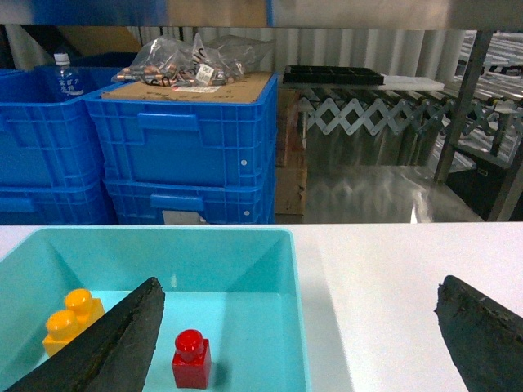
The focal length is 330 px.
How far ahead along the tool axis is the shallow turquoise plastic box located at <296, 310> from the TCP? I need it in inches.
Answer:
5.3
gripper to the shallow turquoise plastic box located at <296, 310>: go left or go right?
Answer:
right
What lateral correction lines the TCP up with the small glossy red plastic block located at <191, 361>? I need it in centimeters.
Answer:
8.0 left
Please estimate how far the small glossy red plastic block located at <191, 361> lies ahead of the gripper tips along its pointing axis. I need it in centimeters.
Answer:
11.7
